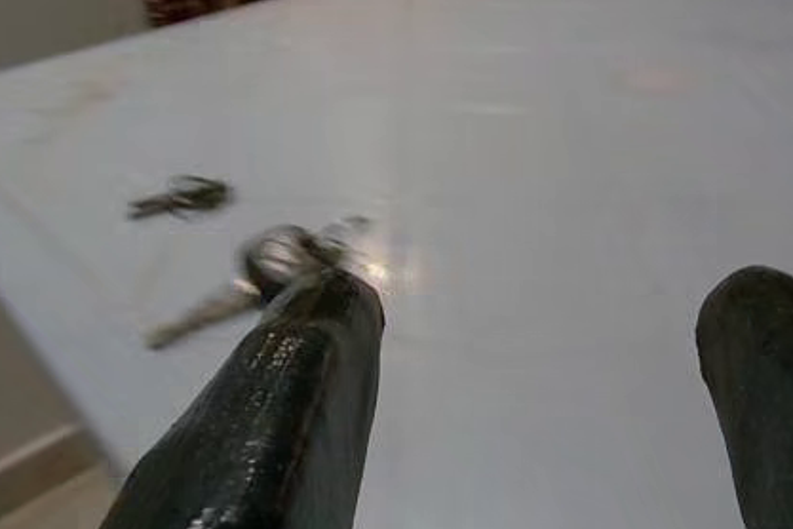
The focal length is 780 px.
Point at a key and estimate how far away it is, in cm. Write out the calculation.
Pixel: (193, 193)
Opposite edges: (134, 199), (228, 189)
Span in pixels = √((228 - 134)² + (199 - 189)²) = 95 px
True span ≈ 5.0 cm
Distance = focal length · true span / span in pixels = 780 · 5.0 / 95 = 41.1 cm
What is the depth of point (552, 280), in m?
0.330
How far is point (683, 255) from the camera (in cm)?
34.2
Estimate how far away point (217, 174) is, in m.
0.424
